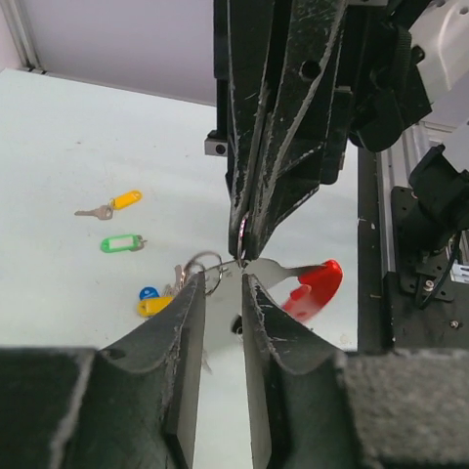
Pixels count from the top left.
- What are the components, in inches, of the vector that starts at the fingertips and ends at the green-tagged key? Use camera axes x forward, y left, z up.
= (14.1, 5.1, 0.5)
